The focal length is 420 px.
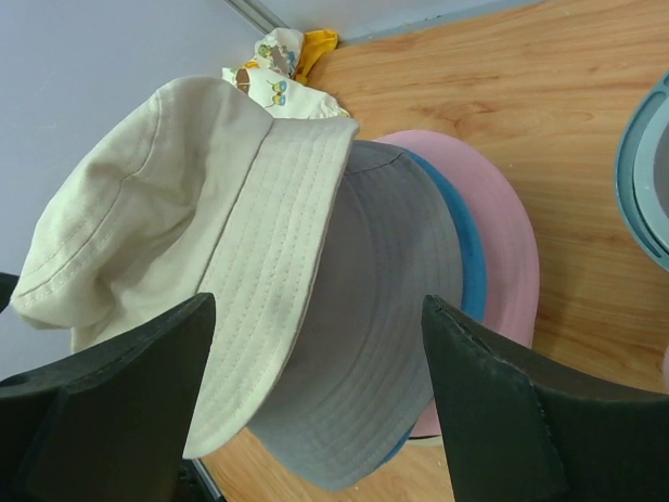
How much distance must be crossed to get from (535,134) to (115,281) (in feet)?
1.31

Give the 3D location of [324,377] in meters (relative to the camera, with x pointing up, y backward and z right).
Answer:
(-0.066, -0.218, -0.005)

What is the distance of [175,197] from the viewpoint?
199 mm

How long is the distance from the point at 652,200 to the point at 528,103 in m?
0.30

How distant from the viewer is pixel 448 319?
0.12m

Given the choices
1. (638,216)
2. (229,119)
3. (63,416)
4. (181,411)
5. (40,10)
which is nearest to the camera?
(63,416)

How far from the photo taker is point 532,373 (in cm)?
7.9

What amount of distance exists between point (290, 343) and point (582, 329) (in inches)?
10.52

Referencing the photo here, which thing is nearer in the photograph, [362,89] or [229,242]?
[229,242]

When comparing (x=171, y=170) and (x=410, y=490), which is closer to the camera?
(x=171, y=170)

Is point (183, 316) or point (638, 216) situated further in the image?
point (638, 216)

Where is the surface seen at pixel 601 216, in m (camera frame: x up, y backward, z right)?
(0.029, -0.349, 0.223)

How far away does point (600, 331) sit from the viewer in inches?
12.65

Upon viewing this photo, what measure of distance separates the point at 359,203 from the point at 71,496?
0.614ft

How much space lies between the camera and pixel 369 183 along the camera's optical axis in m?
0.25

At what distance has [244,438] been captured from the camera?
56.8 cm

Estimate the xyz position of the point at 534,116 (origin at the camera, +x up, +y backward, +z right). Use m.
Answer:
(0.137, -0.427, 0.204)

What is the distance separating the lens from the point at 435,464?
0.38 meters

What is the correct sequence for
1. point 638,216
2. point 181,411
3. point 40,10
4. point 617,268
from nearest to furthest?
point 181,411, point 638,216, point 617,268, point 40,10

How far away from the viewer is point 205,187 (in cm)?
20.5

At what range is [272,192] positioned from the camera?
190 mm

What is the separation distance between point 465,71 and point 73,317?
0.50m
